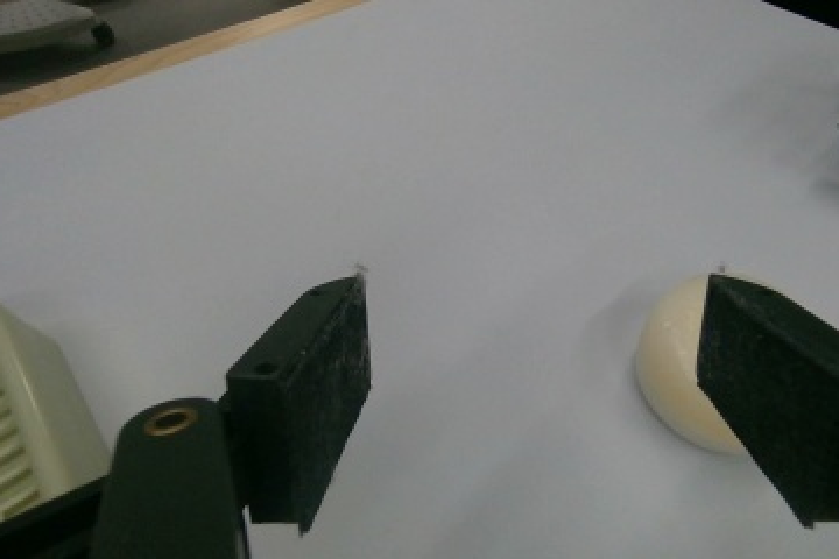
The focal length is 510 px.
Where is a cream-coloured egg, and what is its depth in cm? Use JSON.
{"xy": [679, 401], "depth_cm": 17.7}
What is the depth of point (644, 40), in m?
0.380
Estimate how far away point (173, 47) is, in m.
0.369
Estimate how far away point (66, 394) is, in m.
0.182
